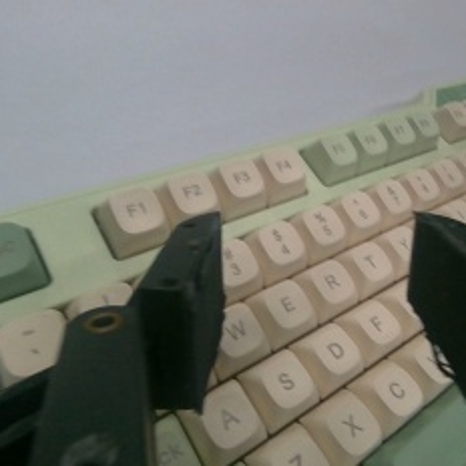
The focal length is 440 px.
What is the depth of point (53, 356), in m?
0.102
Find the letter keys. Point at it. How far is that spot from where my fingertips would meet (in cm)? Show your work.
Where the fingertips would meet: at (312, 249), depth ≈ 11.2 cm
Letter keys: at (330, 288), depth ≈ 14.1 cm
Forward = object depth - fingertip depth = 14.1 - 11.2 = 2.9 cm
Right of the fingertips ≈ 0.9 cm
Down from the fingertips ≈ 1.3 cm
Distance = sqrt(forward^2 + right^2 + down^2) = sqrt(2.9^2 + 0.9^2 + 1.3^2) = 3.3 cm
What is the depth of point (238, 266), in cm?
13.2
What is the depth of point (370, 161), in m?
0.182
